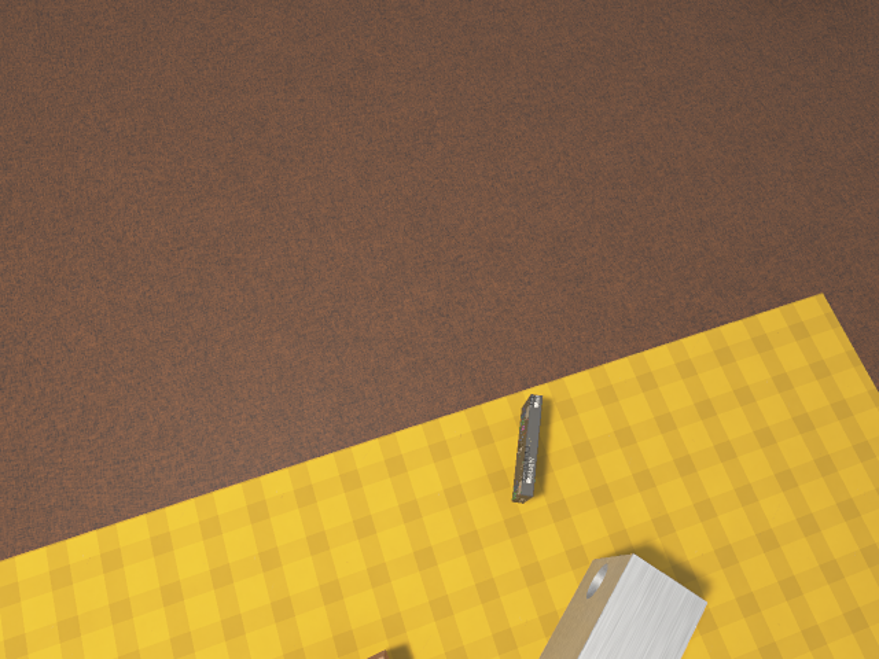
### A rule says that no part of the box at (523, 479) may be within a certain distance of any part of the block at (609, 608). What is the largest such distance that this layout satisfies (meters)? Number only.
0.08

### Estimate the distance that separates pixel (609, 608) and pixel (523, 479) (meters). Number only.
0.14

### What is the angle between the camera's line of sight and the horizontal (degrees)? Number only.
70

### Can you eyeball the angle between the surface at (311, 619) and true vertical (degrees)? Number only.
90

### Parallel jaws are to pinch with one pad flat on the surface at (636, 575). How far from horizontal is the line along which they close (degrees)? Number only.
90

